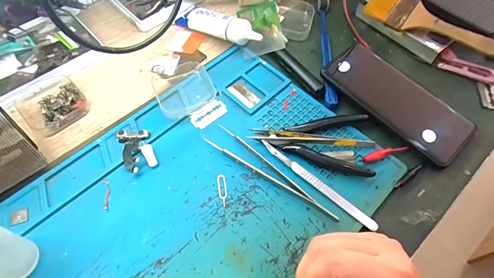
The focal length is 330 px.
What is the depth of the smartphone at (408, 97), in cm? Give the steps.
Edge pixels: (338, 56), (461, 150)
Physical size across the view: about 17.4 cm
Size in pixels = sqrt((461 - 338)^2 + (150 - 56)^2) = 155 px
Distance from the camera = focal length * physical size / size in pixels = 330 * 17.4 / 155 = 37.0 cm
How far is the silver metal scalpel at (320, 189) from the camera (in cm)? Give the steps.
Edge pixels: (262, 142), (377, 229)
Physical size across the view: about 14.2 cm
Size in pixels = sqrt((377 - 262)^2 + (229 - 142)^2) = 144 px
Distance from the camera = focal length * physical size / size in pixels = 330 * 14.2 / 144 = 32.5 cm
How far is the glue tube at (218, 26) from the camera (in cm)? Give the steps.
Edge pixels: (185, 14), (262, 39)
Physical size across the view: about 10.3 cm
Size in pixels = sqrt((262 - 185)^2 + (39 - 14)^2) = 81 px
Distance from the camera = focal length * physical size / size in pixels = 330 * 10.3 / 81 = 42.0 cm
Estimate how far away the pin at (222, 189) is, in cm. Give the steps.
Edge pixels: (220, 174), (224, 207)
Physical size across the view: about 3.3 cm
Size in pixels = sqrt((224 - 220)^2 + (207 - 174)^2) = 33 px
Distance from the camera = focal length * physical size / size in pixels = 330 * 3.3 / 33 = 33.0 cm
